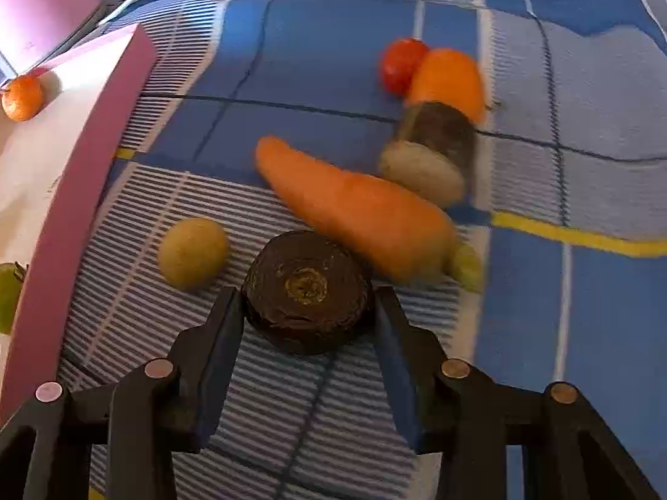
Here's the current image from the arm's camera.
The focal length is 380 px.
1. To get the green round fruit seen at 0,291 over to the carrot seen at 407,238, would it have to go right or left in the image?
Right
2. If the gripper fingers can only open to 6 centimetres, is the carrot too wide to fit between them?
Nope
